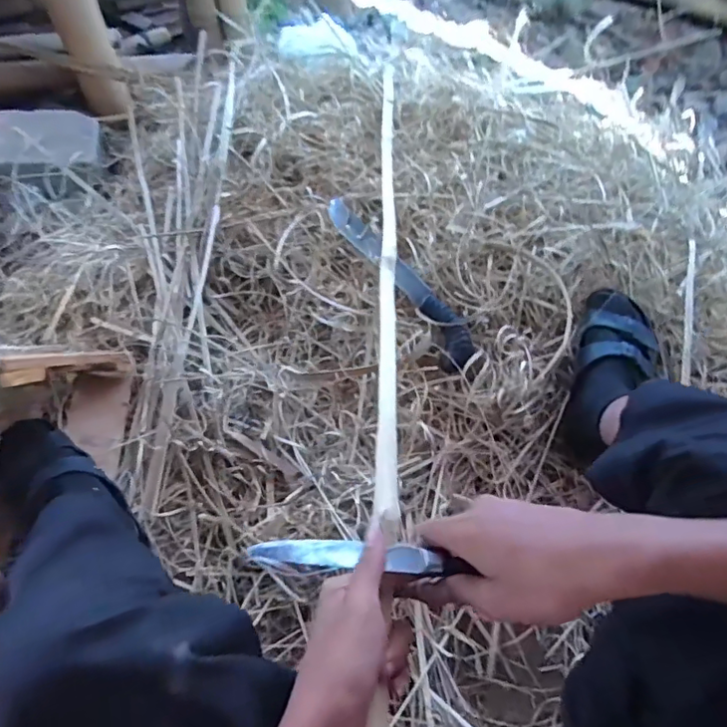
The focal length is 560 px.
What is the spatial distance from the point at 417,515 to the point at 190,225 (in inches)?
24.86

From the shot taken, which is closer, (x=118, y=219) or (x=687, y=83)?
(x=118, y=219)

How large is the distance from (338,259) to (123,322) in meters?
0.364

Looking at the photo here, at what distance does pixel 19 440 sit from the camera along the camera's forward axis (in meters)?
0.735

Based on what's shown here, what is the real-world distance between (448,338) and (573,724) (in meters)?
0.502

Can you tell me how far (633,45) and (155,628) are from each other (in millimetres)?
1919

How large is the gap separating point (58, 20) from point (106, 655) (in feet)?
4.333

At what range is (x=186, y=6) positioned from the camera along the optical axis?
138.8 centimetres

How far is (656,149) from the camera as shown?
1147 mm

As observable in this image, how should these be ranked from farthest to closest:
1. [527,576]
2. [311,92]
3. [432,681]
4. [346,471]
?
1. [311,92]
2. [346,471]
3. [432,681]
4. [527,576]

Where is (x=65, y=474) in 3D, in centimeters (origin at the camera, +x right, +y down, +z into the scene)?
(-36.2, 13.5, 67.3)

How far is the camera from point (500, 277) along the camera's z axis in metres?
0.884

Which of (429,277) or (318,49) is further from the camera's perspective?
(318,49)

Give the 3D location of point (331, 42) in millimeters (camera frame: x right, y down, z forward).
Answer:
(-66, -659, 1139)

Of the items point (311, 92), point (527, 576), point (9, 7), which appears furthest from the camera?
point (9, 7)

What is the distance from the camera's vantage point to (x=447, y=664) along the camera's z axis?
0.675m

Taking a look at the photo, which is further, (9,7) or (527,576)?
(9,7)

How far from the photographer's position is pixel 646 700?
368 mm

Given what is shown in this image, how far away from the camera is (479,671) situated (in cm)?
67.3

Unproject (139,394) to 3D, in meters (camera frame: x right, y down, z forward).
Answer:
(-0.334, 0.047, 0.829)

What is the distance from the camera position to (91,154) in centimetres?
110.2

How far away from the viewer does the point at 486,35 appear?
1517 millimetres

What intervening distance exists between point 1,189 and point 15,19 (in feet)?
2.144
